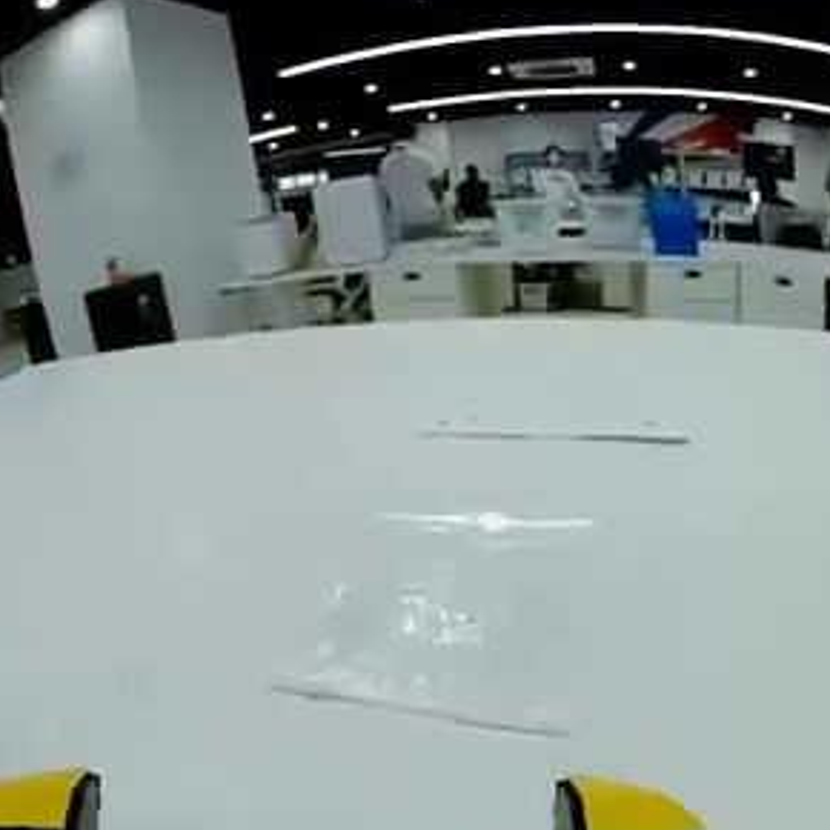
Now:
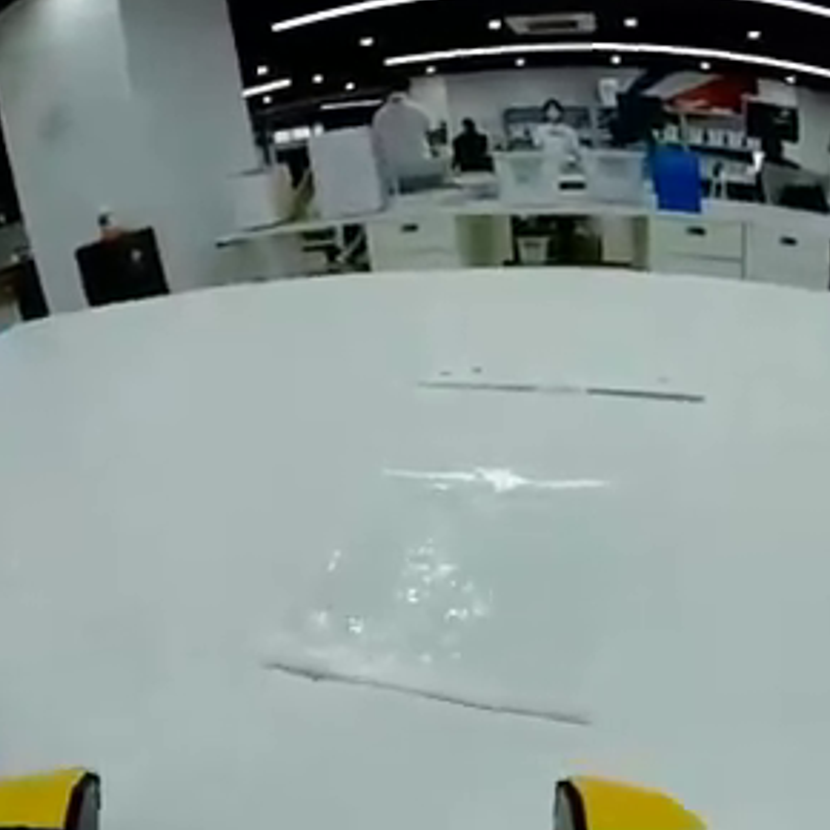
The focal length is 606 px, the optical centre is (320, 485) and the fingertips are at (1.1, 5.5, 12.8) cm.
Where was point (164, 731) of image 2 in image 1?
[170, 744]
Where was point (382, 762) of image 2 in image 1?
[382, 773]
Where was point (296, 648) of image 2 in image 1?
[298, 672]
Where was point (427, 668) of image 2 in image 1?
[426, 690]
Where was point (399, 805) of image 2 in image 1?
[399, 811]
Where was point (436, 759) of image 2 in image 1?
[434, 771]
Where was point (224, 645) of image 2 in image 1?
[231, 669]
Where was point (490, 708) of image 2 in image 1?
[490, 726]
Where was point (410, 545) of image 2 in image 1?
[406, 579]
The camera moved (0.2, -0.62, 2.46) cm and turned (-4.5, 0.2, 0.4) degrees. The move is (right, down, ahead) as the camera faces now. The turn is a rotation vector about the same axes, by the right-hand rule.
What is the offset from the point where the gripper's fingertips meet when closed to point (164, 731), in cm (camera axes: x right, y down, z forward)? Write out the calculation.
Same point in image 1: (170, 744)
Lens distortion: too large to triangulate
Depth by eye ≈ 28.1 cm
Right of the camera ≈ -7.9 cm
Down from the camera ≈ 12.4 cm
From the fingertips = (right, down, depth) - fingertips = (-7.9, 12.4, 28.1) - (1.1, 5.5, 12.8) = (-9.0, 6.9, 15.3) cm
Would the fingertips close on that exact spot? no
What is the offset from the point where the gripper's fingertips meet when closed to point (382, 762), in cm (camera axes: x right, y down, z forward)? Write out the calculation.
Same point in image 1: (382, 773)
Lens distortion: too large to triangulate
Depth by eye ≈ 24.8 cm
Right of the camera ≈ 2.7 cm
Down from the camera ≈ 12.3 cm
From the fingertips = (right, down, depth) - fingertips = (2.7, 12.3, 24.8) - (1.1, 5.5, 12.8) = (1.6, 6.8, 12.0) cm
Would the fingertips close on that exact spot? no
